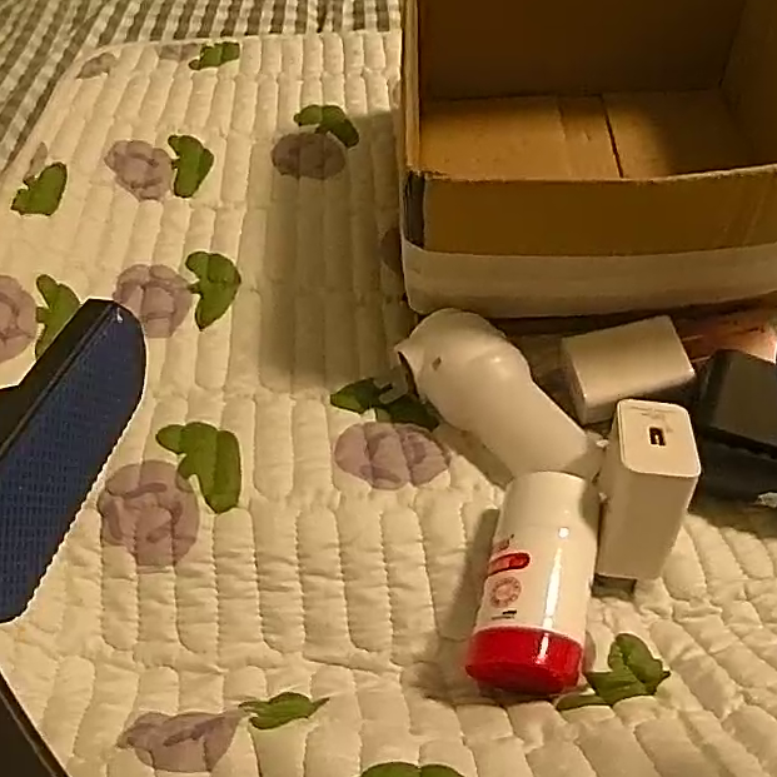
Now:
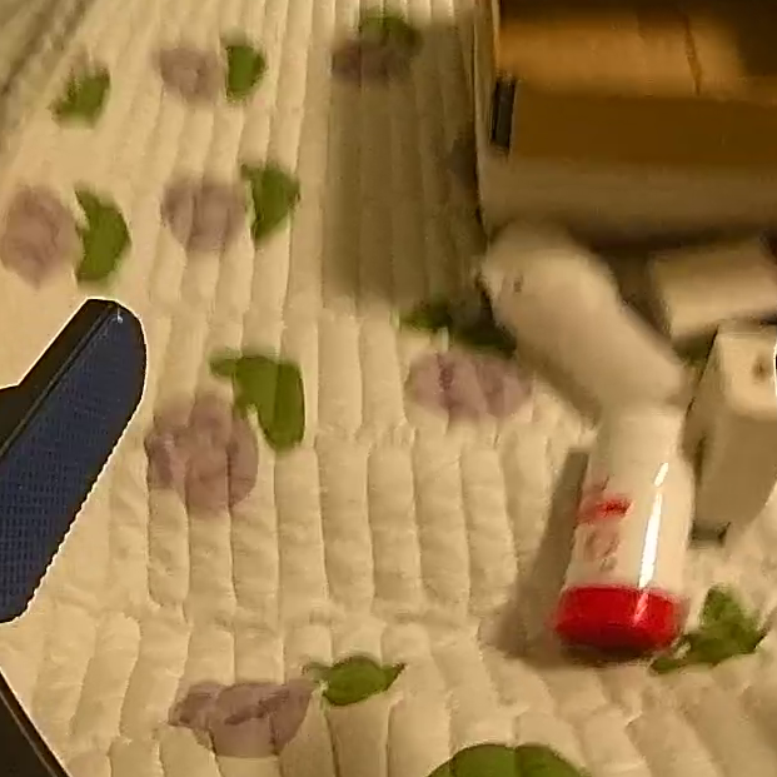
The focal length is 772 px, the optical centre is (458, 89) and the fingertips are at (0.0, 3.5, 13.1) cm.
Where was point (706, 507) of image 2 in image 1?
[608, 562]
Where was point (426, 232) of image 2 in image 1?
[356, 318]
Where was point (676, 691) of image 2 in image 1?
[576, 724]
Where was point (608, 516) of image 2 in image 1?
[511, 569]
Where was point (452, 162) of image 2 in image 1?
[382, 252]
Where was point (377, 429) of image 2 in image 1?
[306, 494]
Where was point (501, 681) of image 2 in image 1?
[415, 715]
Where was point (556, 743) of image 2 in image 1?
[457, 765]
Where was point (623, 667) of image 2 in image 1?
[529, 705]
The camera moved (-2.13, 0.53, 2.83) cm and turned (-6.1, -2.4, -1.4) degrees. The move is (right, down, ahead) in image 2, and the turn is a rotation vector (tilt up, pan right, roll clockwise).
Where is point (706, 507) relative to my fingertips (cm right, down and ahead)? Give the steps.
In image 1: (608, 562)
Lens distortion: too large to triangulate
Depth ~ 21.8 cm
Right of the camera ~ 8.2 cm
Down from the camera ~ 13.8 cm
Offset = (right, down, depth) - fingertips = (8.2, 13.8, 21.8) - (0.0, 3.5, 13.1) = (8.2, 10.3, 8.7) cm
Would the fingertips close on that exact spot? no
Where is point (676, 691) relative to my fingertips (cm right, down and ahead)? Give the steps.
In image 1: (576, 724)
Lens distortion: too large to triangulate
Depth ~ 15.6 cm
Right of the camera ~ 5.9 cm
Down from the camera ~ 16.3 cm
Offset = (right, down, depth) - fingertips = (5.9, 16.3, 15.6) - (0.0, 3.5, 13.1) = (5.9, 12.8, 2.5) cm
Would the fingertips close on that exact spot? no
